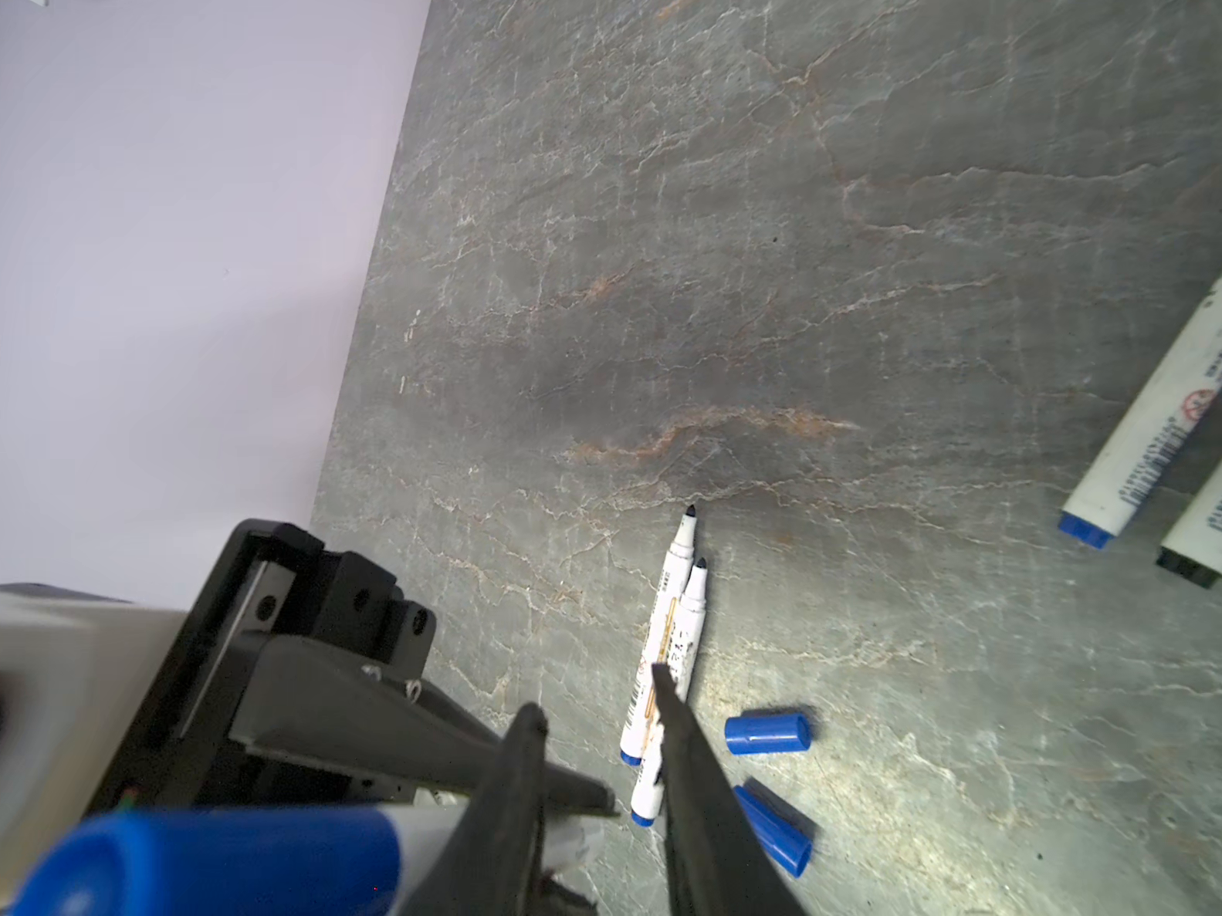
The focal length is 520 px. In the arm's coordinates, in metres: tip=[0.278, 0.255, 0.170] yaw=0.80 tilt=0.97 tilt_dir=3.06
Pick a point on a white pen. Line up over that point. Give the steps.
White pen: at (683, 547)
Where the gripper would land: (597, 732)
Gap right in the picture ≈ -0.078 m, ignoring height (the point only appears right of the landing spot because of the viewpoint)
Gap up in the picture ≈ 0.034 m
Picture right, in the arm's axes = (cos(yaw), sin(yaw)) = (cos(0.80), sin(0.80)) = (0.697, 0.717)
Picture up, in the arm's axes = (-sin(yaw), cos(yaw)) = (-0.717, 0.697)
Move = gap right × picture right + gap up × picture up = -0.078 × (0.697, 0.717) + 0.034 × (-0.717, 0.697) = (-0.079, -0.032) m
Goal = tip + move = (0.278, 0.255) + (-0.079, -0.032) = (0.199, 0.223) m
Distance to move = √((-0.079)² + (-0.032)²) = 0.085 m
Already lined up (within 0.02 m)? 0.085 ≥ 0.02, so no
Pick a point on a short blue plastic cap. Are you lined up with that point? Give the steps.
Short blue plastic cap: at (1069, 525)
Where the gripper would land: (597, 732)
Gap right in the picture ≈ 0.066 m
Gap up in the picture ≈ 0.038 m
Picture right, in the arm's axes = (cos(yaw), sin(yaw)) = (cos(0.80), sin(0.80)) = (0.697, 0.717)
Picture up, in the arm's axes = (-sin(yaw), cos(yaw)) = (-0.717, 0.697)
Move = gap right × picture right + gap up × picture up = 0.066 × (0.697, 0.717) + 0.038 × (-0.717, 0.697) = (0.019, 0.074) m
Goal = tip + move = (0.278, 0.255) + (0.019, 0.074) = (0.297, 0.329) m
Distance to move = √(0.019² + 0.074²) = 0.076 m
Lined up (within 0.02 m)? 0.076 ≥ 0.02, so no
